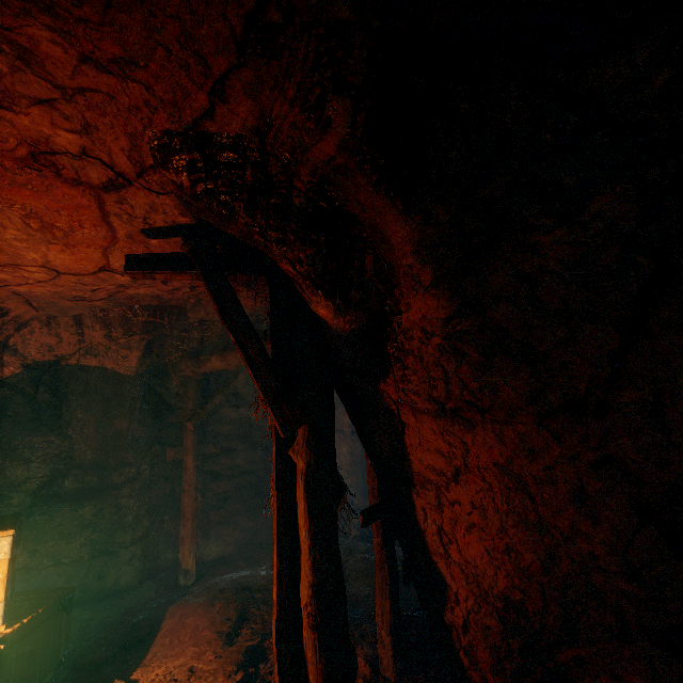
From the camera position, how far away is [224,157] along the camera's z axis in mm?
2240

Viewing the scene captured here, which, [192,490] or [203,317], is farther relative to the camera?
[192,490]

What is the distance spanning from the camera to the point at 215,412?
7.30 m

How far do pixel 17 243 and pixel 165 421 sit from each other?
4.15m

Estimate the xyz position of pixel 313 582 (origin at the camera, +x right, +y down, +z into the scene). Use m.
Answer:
(-0.21, 1.75, 2.48)

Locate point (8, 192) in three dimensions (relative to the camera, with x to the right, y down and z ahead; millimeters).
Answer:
(-2344, -1046, 2400)

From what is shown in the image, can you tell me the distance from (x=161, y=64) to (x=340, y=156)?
0.98 m

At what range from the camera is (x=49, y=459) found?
17.1 ft

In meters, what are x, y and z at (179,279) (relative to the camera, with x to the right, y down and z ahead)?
(-1.50, -0.58, 3.17)

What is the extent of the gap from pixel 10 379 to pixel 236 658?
4.82m

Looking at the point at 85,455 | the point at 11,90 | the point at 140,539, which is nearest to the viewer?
the point at 11,90

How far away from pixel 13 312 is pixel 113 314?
46.6 inches

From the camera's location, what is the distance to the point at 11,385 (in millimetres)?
4883

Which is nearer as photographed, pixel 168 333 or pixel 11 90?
pixel 11 90

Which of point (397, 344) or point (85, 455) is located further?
point (85, 455)

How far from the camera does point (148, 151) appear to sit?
228 centimetres

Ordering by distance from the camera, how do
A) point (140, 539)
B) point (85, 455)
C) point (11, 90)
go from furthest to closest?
point (140, 539) > point (85, 455) > point (11, 90)

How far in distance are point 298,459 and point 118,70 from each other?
8.66 ft

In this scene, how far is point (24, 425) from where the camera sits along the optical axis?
197 inches

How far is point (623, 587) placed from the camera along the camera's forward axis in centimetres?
191

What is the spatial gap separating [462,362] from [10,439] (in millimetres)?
6231

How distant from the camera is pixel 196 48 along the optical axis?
1617 millimetres

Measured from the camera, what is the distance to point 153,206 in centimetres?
284
